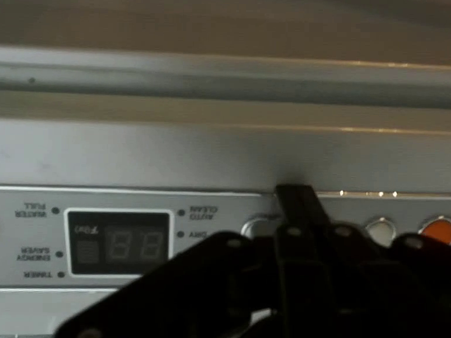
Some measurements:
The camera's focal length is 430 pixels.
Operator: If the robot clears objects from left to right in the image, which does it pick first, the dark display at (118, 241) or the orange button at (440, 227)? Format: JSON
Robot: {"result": "the dark display"}
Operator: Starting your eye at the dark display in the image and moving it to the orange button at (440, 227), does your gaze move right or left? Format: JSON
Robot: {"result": "right"}
